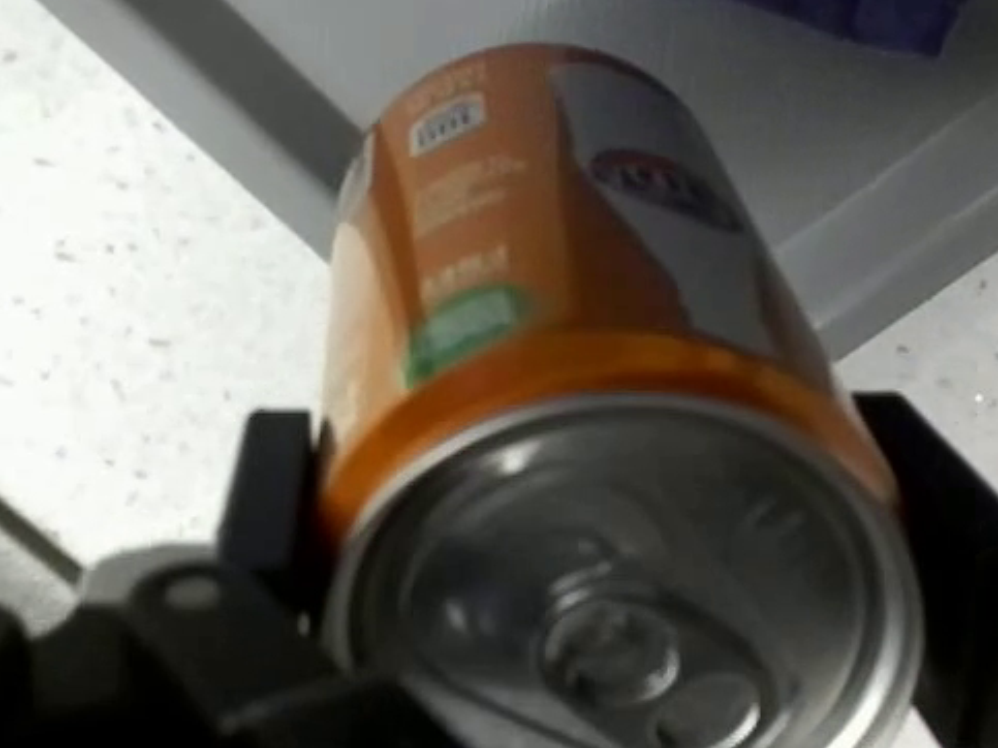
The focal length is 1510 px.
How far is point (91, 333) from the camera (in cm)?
33.0
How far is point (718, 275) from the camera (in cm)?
14.9
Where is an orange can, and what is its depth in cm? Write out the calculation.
Position in the image: (612, 422)
Endpoints: (323, 431), (866, 431)
Size in pixels = 866 - 323 = 543 px
Real size ≈ 5.0 cm
Distance from the camera = focal length · real size / size in pixels = 1510 · 5.0 / 543 = 13.9 cm
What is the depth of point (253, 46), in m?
0.289
